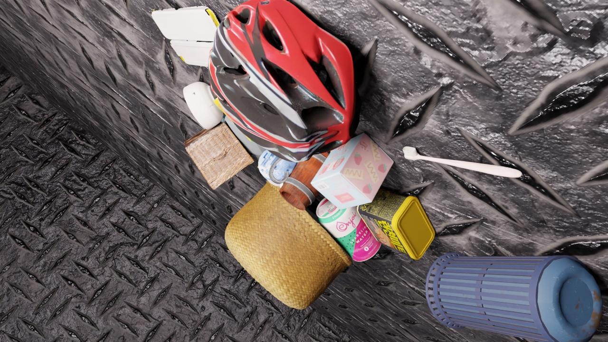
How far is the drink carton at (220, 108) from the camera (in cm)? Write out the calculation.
Endpoints: (214, 98), (250, 141)
Physical size ≈ 11.5 cm
Size in the image = √((250 − 214)² + (141 − 98)²) = 56 px
Focal length ≈ 440 px
Depth = focal length × physical size / size in the image = 440 × 11.5 / 56 = 90.4 cm
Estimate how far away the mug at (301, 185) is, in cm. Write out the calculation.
Endpoints: (326, 152), (295, 207)
Physical size ≈ 12.9 cm
Size in the image = √((326 − 295)² + (207 − 152)²) = 63 px
Depth = focal length × physical size / size in the image = 440 × 12.9 / 63 = 90.1 cm
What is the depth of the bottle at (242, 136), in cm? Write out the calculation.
Endpoints: (224, 119), (262, 152)
Physical size ≈ 11.7 cm
Size in the image = √((262 − 224)² + (152 − 119)²) = 50 px
Depth = focal length × physical size / size in the image = 440 × 11.7 / 50 = 103.0 cm
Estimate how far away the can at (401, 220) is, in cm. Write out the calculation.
Endpoints: (377, 192), (424, 253)
Physical size ≈ 14.9 cm
Size in the image = √((424 − 377)² + (253 − 192)²) = 77 px
Depth = focal length × physical size / size in the image = 440 × 14.9 / 77 = 85.1 cm
